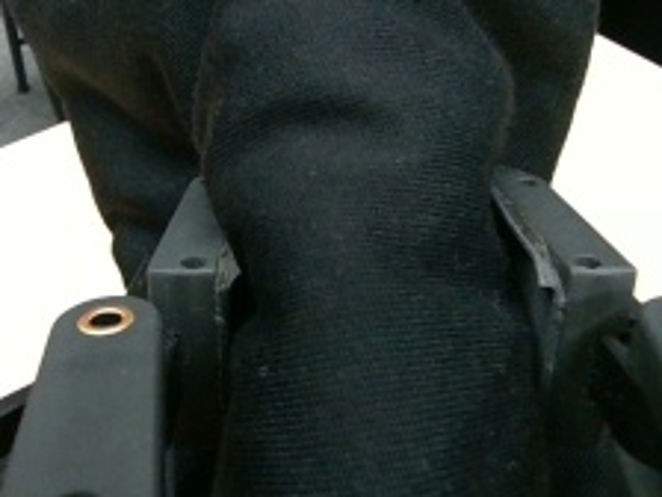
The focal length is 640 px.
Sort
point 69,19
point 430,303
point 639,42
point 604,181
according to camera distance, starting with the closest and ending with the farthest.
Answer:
point 430,303
point 69,19
point 604,181
point 639,42

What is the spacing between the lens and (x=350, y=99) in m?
0.081

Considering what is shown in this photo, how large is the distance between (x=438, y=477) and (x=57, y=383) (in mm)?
42

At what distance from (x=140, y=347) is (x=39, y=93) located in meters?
1.445

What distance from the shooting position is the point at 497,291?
0.087m

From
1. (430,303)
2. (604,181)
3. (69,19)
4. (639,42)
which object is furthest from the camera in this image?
(639,42)

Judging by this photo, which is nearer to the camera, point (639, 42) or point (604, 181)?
point (604, 181)

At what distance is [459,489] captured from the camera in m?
0.075

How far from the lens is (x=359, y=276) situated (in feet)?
0.255

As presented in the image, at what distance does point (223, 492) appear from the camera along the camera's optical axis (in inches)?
3.07

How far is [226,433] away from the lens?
0.258 ft

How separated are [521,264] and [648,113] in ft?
1.193

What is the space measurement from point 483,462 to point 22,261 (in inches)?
10.80

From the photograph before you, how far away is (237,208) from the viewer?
0.275 ft

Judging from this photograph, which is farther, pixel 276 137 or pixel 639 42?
pixel 639 42

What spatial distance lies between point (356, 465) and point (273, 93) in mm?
47

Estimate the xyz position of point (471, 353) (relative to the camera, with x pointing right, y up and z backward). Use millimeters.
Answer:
(17, -13, -79)

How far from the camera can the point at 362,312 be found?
77 millimetres

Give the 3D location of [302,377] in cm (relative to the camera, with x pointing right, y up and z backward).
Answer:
(-0.3, -1.5, -7.5)

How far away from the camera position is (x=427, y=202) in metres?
0.081

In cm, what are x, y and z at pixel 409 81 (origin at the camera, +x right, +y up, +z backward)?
(1.0, 2.2, -8.4)
